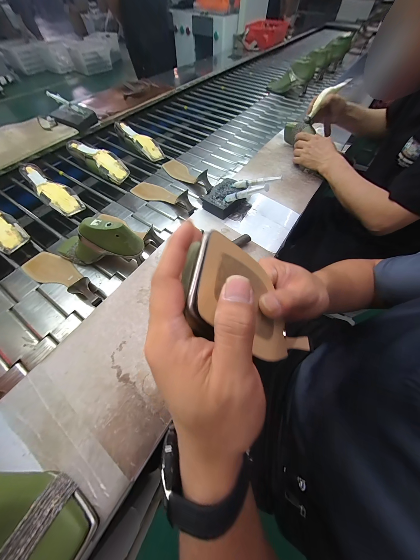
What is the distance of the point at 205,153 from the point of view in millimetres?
777

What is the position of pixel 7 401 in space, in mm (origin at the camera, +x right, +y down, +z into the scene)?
(-328, 197, 293)

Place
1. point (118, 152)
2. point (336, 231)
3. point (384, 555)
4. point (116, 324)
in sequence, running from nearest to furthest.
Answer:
point (384, 555)
point (116, 324)
point (336, 231)
point (118, 152)

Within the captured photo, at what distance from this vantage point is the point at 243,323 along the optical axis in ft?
0.320

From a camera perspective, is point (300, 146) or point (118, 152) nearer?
point (300, 146)

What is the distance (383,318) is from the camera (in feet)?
0.893

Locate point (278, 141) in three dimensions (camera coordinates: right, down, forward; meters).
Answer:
(0.274, -0.557, 0.729)

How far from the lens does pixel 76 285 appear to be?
400 millimetres

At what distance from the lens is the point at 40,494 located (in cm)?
21.9

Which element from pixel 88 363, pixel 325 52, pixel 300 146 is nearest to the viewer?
pixel 88 363

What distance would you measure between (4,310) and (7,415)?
0.837 ft

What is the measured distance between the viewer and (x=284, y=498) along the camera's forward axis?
306 mm

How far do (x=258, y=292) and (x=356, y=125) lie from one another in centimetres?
92.8

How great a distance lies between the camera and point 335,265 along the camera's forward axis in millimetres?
334

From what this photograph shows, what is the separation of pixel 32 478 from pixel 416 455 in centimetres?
42.0

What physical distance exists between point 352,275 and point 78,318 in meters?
0.564

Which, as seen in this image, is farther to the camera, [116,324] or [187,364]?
[116,324]

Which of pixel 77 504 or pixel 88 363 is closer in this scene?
pixel 77 504

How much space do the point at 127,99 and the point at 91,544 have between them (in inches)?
58.01

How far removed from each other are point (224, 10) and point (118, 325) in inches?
109.29

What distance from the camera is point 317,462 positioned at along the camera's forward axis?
0.810 feet

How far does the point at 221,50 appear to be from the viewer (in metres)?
1.595

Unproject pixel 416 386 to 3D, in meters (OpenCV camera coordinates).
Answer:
(0.198, 0.102, 0.174)
